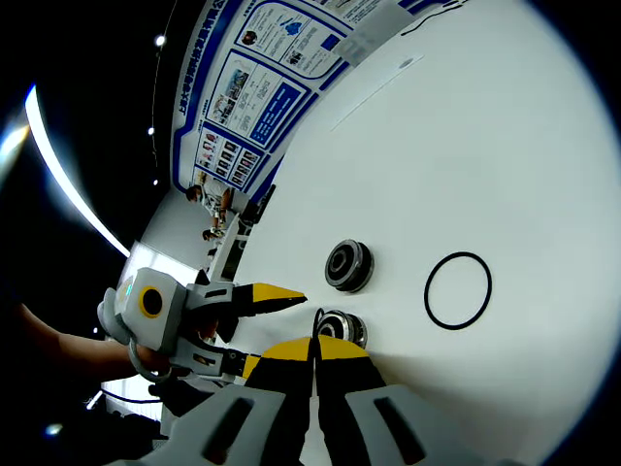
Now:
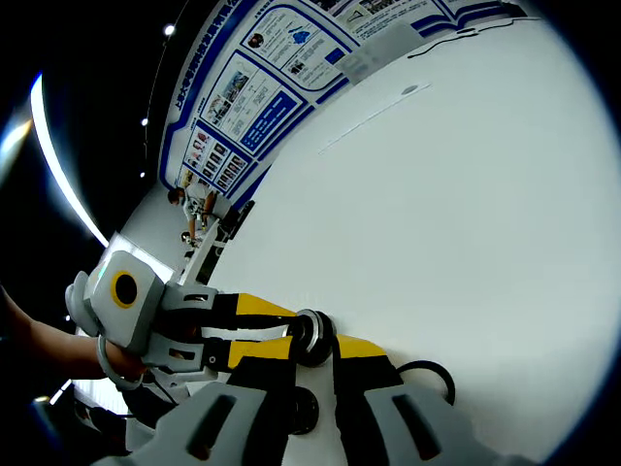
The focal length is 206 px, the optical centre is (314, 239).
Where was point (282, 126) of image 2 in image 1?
[290, 116]
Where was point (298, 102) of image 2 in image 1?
[301, 91]
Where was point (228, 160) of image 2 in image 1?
[240, 156]
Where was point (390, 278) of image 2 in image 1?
[408, 203]
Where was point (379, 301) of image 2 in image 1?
[402, 222]
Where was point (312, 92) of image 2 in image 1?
[314, 80]
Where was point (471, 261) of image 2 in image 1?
[469, 176]
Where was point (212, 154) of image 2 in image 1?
[224, 153]
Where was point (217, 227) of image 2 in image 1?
[238, 221]
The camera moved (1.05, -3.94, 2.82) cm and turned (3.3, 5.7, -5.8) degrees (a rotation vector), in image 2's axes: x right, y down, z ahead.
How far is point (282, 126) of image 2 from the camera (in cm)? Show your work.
Same point in image 1: (290, 116)
Lens distortion: too large to triangulate
Depth by eye ≈ 217.5 cm
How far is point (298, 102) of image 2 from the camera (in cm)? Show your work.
Same point in image 1: (301, 91)
Lens distortion: too large to triangulate
Depth by eye ≈ 186.8 cm
